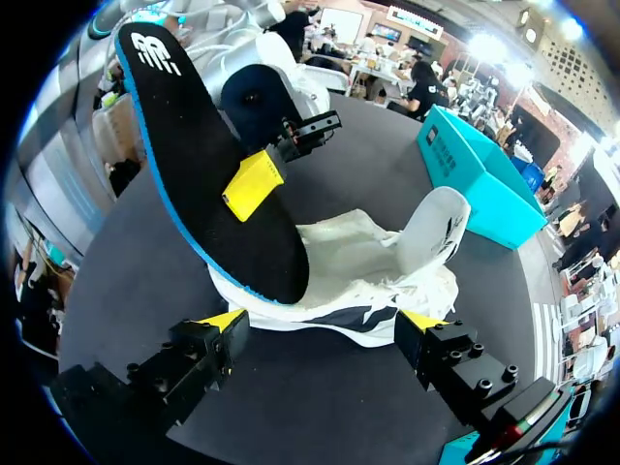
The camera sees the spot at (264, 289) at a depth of 11.4 cm.
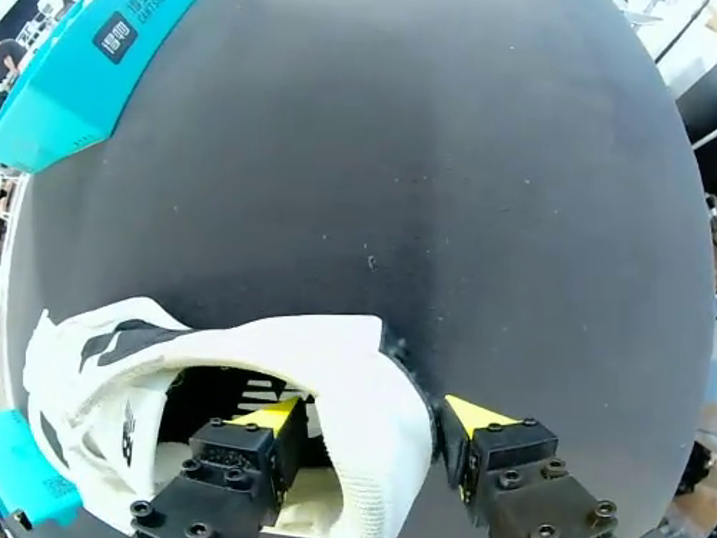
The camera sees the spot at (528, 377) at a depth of 15.4 cm.
